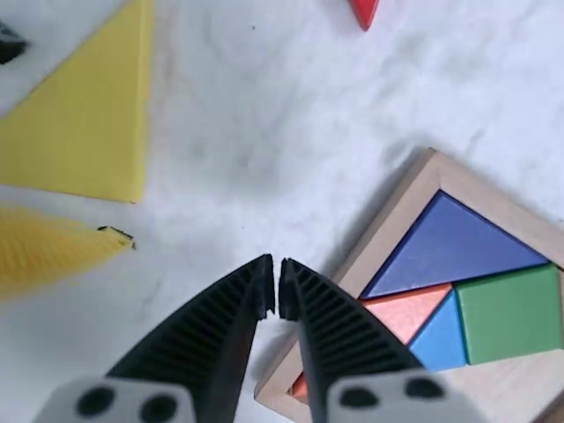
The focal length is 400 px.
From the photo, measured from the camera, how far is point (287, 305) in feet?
0.383

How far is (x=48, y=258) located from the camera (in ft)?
0.524

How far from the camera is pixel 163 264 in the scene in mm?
160

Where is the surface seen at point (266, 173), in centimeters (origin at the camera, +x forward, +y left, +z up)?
(14.7, 0.4, 1.2)

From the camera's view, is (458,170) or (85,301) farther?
(85,301)

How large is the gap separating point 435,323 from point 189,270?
0.096m

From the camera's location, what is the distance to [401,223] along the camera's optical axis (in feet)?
0.457

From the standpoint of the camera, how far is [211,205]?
15.2 centimetres

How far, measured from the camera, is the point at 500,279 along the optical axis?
0.463 feet

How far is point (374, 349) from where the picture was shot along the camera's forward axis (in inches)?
3.50

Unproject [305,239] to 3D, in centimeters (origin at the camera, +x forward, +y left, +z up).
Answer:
(15.4, -1.1, -1.3)

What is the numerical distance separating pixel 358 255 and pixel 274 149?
49mm

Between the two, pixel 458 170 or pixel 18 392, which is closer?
pixel 458 170

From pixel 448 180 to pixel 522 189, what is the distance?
0.033m

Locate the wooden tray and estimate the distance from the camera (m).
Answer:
(379, 234), 0.141 m

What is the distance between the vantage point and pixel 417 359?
0.085m

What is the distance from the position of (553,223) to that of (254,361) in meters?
0.129

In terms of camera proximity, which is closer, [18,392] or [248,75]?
[248,75]
